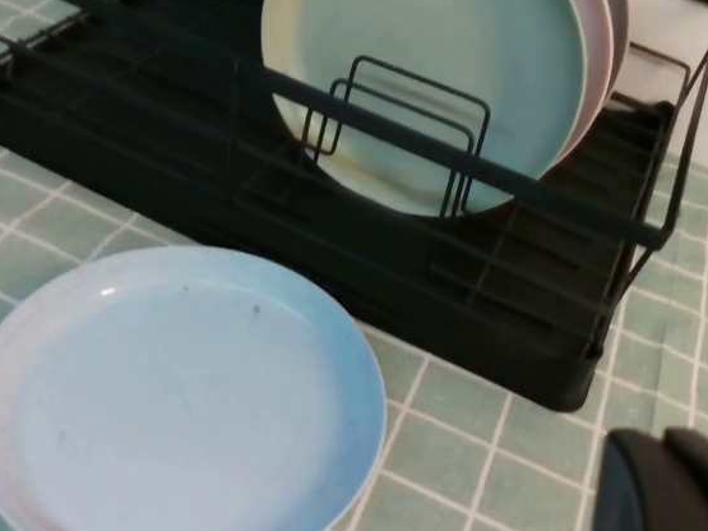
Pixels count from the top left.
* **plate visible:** YES.
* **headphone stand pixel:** Not in view.
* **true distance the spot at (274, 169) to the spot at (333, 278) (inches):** 4.0
